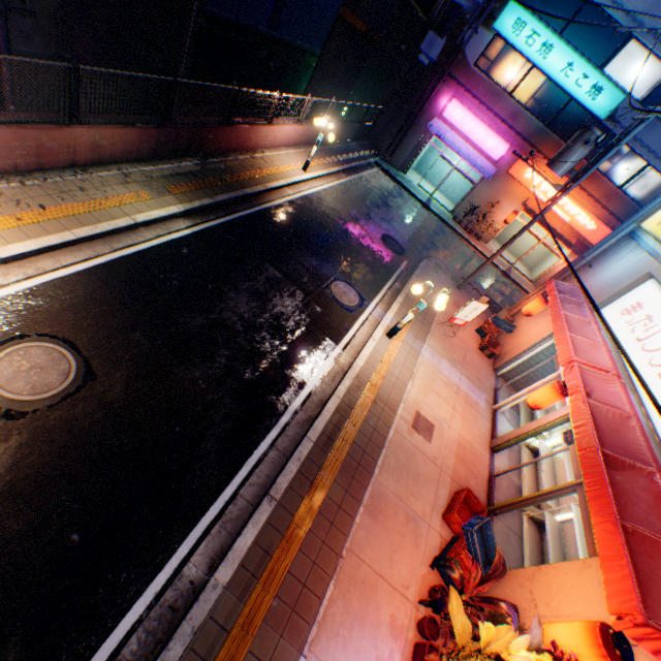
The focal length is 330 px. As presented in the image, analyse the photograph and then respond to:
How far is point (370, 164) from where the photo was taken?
21.3 metres

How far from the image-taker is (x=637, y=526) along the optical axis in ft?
14.6

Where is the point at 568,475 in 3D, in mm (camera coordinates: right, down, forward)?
(6095, 3715, 8461)

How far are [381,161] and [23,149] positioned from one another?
2011cm

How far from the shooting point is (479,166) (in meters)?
20.5

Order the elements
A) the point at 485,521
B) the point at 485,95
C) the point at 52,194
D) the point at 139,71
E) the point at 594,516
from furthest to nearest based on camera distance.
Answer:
the point at 485,95 > the point at 139,71 > the point at 52,194 > the point at 485,521 > the point at 594,516

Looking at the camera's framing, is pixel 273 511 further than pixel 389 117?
No

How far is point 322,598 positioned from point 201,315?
583cm

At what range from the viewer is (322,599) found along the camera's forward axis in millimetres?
5191

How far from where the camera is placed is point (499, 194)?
2153 cm

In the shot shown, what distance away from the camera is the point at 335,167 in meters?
17.1

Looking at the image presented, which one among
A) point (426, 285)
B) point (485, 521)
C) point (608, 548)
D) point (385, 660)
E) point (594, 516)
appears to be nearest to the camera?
point (608, 548)

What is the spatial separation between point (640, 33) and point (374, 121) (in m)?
13.6

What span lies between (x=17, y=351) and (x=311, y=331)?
5.89 metres

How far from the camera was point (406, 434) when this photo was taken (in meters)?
8.28

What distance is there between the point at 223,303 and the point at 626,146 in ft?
75.5

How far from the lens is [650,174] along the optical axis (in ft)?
60.3

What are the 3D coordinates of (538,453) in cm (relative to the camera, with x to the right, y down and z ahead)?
(656, 389, 1041)

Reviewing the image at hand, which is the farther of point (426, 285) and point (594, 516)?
point (426, 285)

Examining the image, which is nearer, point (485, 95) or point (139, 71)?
point (139, 71)

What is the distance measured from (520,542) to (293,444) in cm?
621

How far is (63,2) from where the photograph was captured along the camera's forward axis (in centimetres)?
775

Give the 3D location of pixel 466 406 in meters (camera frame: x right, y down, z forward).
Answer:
(4.25, 2.38, 10.34)
